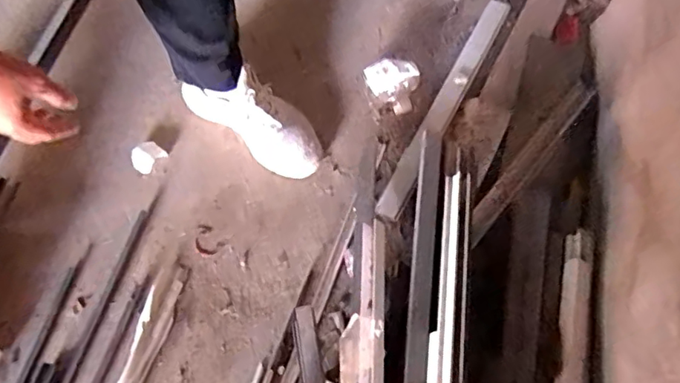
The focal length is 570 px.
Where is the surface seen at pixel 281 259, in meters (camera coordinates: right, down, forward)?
(-0.096, 0.112, 0.939)

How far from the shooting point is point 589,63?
1.05 metres

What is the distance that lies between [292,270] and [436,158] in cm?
29.5

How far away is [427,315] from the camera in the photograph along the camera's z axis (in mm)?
752

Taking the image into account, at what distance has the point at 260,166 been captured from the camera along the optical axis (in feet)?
3.30

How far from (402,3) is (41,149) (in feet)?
2.42

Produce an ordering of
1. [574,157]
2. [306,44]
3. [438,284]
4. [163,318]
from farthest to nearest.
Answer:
[306,44] → [574,157] → [163,318] → [438,284]

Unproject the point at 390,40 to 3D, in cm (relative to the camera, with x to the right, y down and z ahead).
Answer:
(9.9, -29.3, 110.1)

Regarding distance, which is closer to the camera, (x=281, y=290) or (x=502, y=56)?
(x=281, y=290)

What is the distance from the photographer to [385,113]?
3.396 ft

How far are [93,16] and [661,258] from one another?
3.758 ft

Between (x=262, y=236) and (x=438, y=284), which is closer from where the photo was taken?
(x=438, y=284)

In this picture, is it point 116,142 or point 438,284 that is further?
point 116,142

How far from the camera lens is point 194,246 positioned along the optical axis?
37.45 inches

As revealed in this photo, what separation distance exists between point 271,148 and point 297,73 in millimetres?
190

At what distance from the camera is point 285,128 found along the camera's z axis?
96.9 cm

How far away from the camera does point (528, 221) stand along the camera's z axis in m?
0.84

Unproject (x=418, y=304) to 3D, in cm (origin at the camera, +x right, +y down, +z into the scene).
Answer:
(10.6, 15.3, 76.8)

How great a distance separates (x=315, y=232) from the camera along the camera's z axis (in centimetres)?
95.6

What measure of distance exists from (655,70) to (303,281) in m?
0.60

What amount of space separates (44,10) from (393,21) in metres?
0.73

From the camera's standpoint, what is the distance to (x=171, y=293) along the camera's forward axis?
912 millimetres

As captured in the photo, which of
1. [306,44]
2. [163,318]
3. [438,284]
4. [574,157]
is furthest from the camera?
[306,44]
